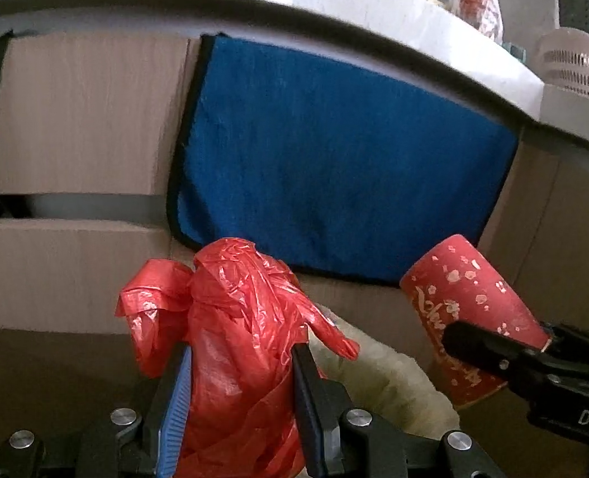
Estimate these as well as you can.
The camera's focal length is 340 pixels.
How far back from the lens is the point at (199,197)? 25.1 cm
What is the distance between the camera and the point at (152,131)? 22.7 cm
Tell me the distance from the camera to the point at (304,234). 30.1 cm
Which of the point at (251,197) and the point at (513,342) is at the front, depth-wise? the point at (513,342)
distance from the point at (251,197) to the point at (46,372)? 23.2 cm
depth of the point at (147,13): 19.3 cm
